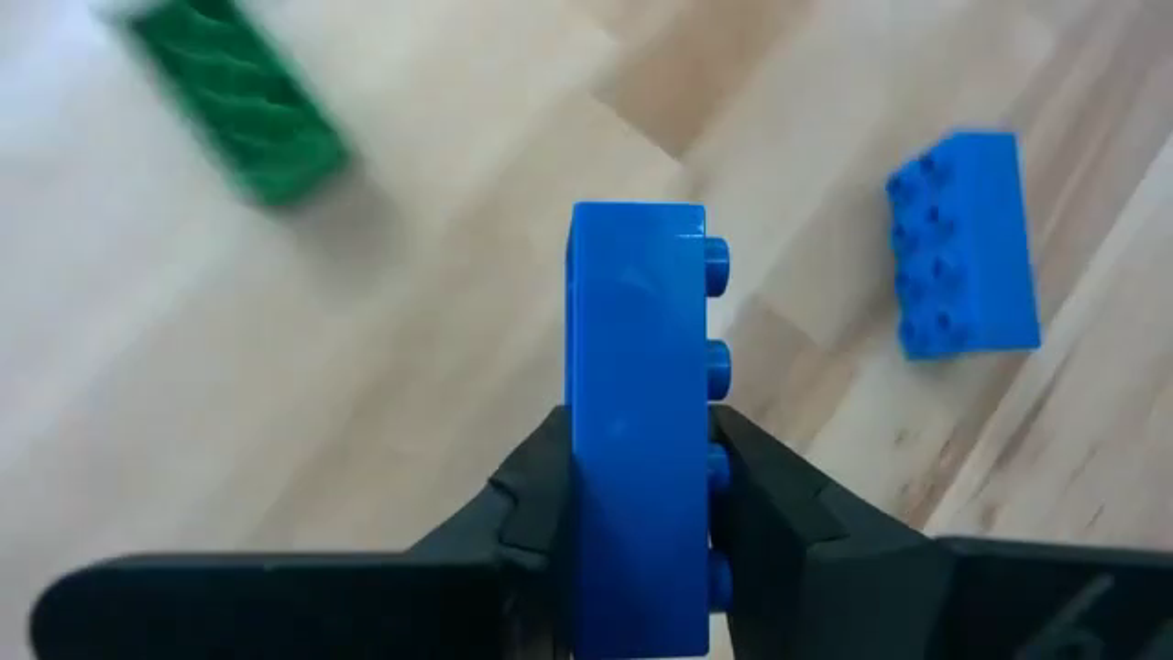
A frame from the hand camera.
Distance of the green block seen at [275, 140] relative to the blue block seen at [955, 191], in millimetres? 196 mm
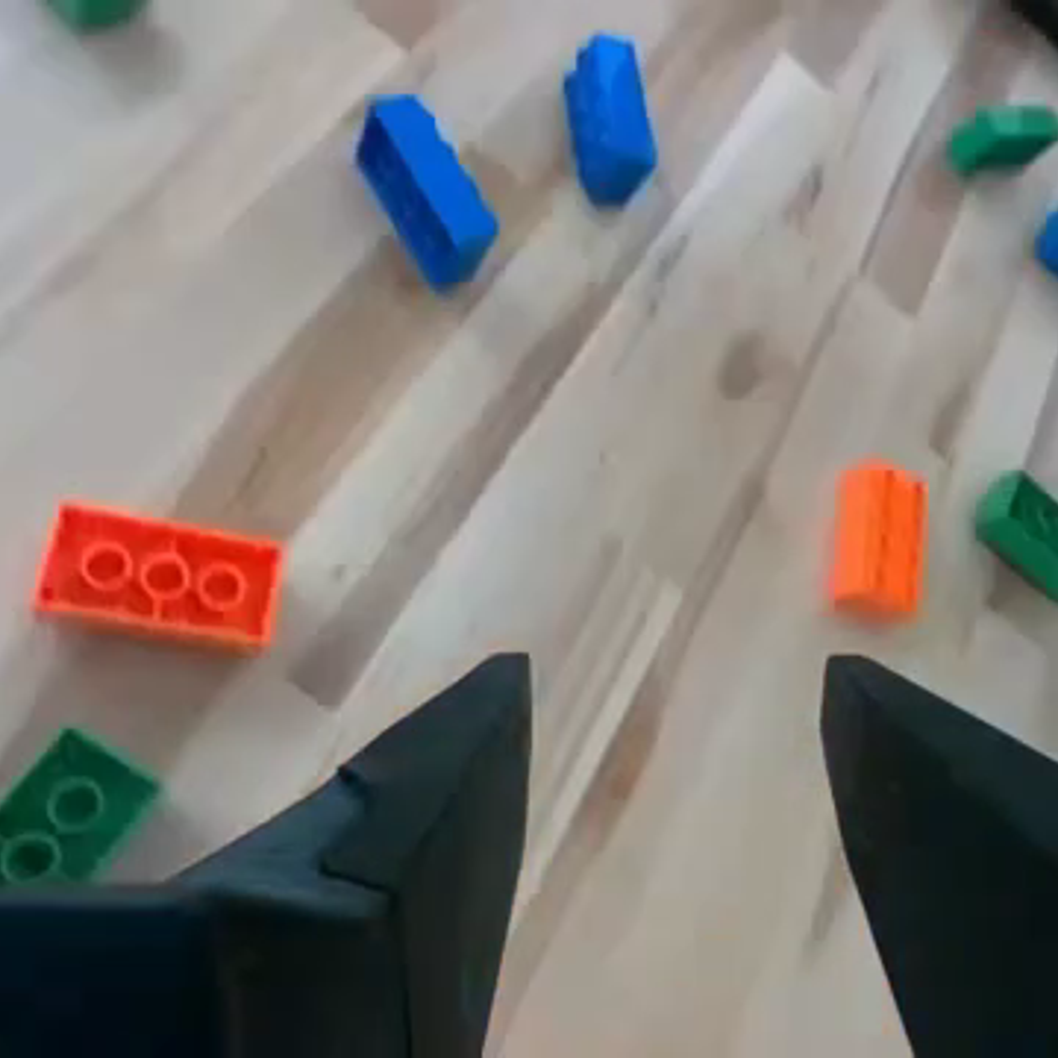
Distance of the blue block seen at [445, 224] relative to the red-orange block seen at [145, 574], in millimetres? 164 mm
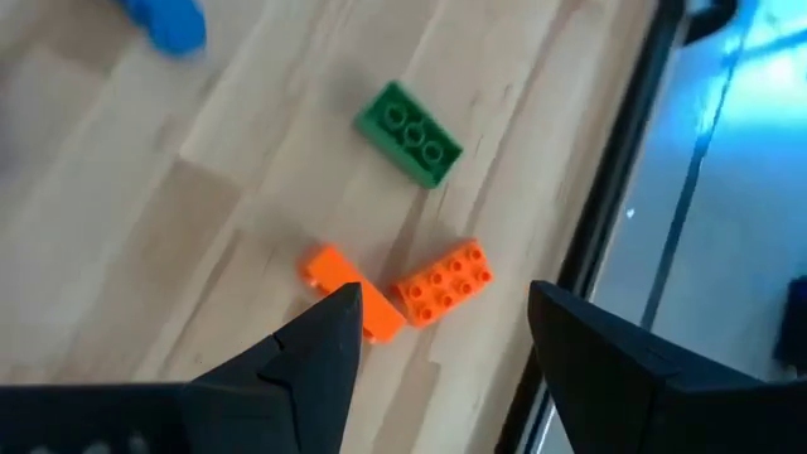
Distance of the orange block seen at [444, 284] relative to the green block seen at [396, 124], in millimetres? 104 mm
